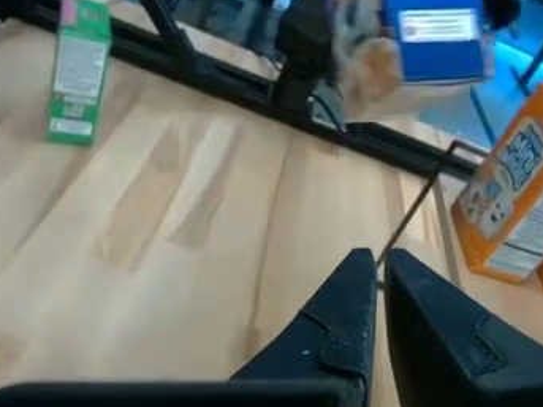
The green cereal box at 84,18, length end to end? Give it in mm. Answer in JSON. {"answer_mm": 134}
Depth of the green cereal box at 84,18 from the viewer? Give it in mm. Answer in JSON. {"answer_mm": 456}
